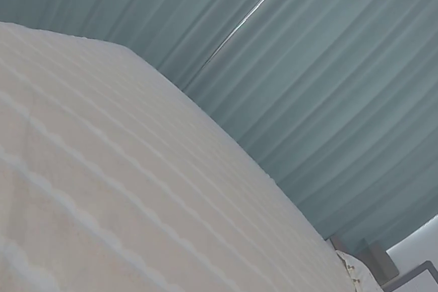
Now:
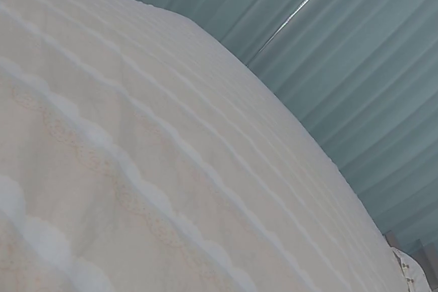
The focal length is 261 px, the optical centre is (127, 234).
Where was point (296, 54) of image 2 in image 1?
[233, 74]
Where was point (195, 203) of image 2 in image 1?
[84, 278]
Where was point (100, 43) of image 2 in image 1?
[9, 107]
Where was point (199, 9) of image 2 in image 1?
[139, 34]
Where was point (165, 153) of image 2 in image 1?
[58, 230]
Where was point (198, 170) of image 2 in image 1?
[93, 240]
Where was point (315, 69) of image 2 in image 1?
[252, 88]
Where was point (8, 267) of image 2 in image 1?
out of view
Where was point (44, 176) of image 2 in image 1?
out of view
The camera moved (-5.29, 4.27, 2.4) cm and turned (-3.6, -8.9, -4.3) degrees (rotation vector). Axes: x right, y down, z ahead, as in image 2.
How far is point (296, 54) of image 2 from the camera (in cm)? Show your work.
Match in image 1: (233, 74)
Lens distortion: too large to triangulate
Depth ≈ 103.3 cm
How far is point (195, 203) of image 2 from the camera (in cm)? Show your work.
Match in image 1: (84, 278)
Lens distortion: small
Corrected for the turn = (84, 278) rotated by (3.6, 8.9, 4.3) degrees = (123, 259)
Parallax in x = 123 − 195 = -72 px
Pixels from centre = 123 − 127 = -4 px
Depth = (focal length × move right − pixels from centre × move ahead) / parallax = (261 × (-5.29) − (-4) × 2.4) / (-72) = (-1380.69 − (-9.6)) / (-72) = -1371.09 / (-72) = 19.0 cm
